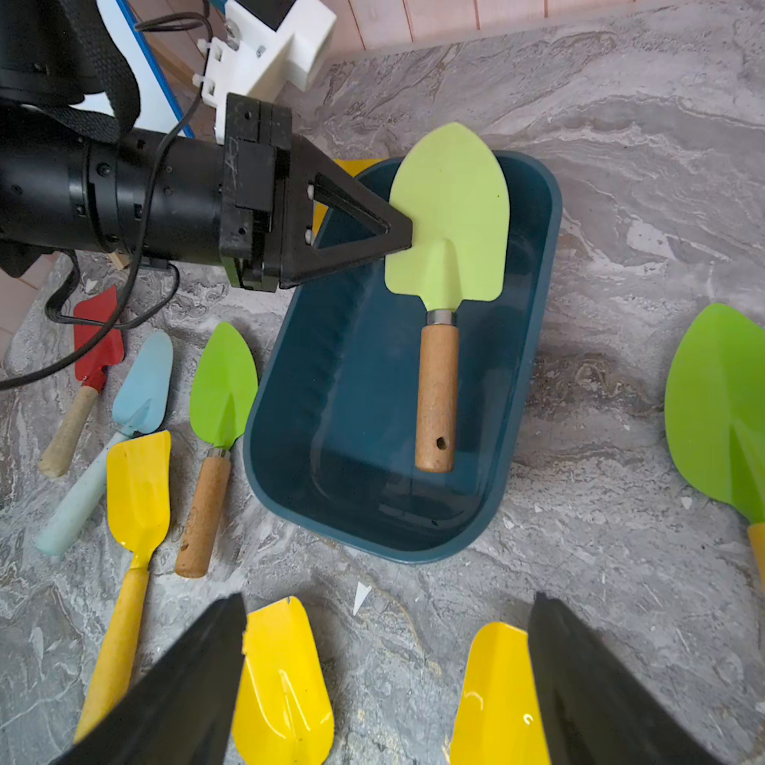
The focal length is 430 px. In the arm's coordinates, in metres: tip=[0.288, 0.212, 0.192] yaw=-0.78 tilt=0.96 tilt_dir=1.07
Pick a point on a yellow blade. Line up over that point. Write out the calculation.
Yellow blade: pixel (497, 731)
Spot straight below the gripper: (507, 606)
Error right in the picture ≈ -0.009 m
Error up in the picture ≈ -0.054 m
Picture right, in the arm's axes = (cos(yaw), sin(yaw)) = (cos(-0.78), sin(-0.78)) = (0.711, -0.703)
Picture up, in the arm's axes = (-sin(yaw), cos(yaw)) = (0.703, 0.711)
Move = error right · picture right + error up · picture up = -0.009 · (0.711, -0.703) + (-0.054) · (0.703, 0.711) = (-0.044, -0.032) m
Target = tip + move = (0.288, 0.212) + (-0.044, -0.032) = (0.244, 0.180) m
Length of the move = √((-0.044)² + (-0.032)²) = 0.054 m
Lined up to begin with (within 0.02 m)? 0.054 ≥ 0.02, so no
